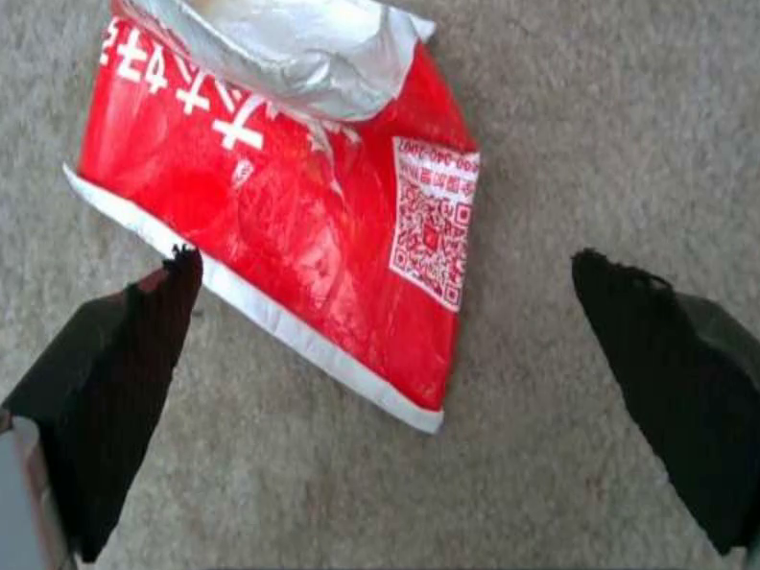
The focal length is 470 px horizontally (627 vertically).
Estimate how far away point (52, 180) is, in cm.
21.8
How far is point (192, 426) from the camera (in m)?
0.186
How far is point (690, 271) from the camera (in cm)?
14.0
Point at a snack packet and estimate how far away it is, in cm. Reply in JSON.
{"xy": [276, 209], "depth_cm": 16.4}
